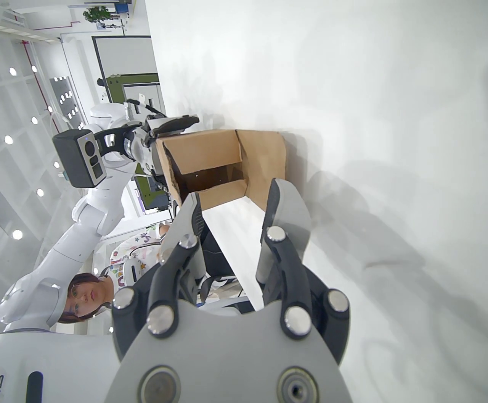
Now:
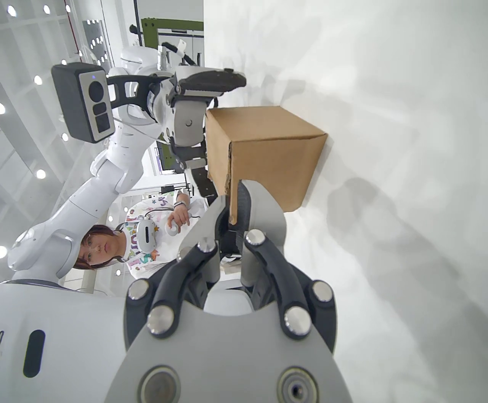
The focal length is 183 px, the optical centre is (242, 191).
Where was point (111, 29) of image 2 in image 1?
[79, 83]
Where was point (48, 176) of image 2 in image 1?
[25, 236]
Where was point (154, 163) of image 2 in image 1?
[137, 204]
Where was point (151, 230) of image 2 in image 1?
[138, 268]
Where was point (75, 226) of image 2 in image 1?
[60, 273]
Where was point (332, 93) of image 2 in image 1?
[239, 124]
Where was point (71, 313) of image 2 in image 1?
[65, 354]
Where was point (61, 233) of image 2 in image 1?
[48, 282]
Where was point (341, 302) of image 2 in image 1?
hidden
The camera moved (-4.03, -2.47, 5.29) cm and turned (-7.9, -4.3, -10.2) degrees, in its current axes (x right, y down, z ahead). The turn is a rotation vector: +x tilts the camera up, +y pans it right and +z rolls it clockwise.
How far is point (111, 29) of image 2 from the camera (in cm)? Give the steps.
In image 1: (79, 83)
Lens distortion: too large to triangulate
Depth ≈ 395.1 cm
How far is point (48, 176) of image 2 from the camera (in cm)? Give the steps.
In image 1: (25, 236)
Lens distortion: too large to triangulate
Depth ≈ 371.0 cm
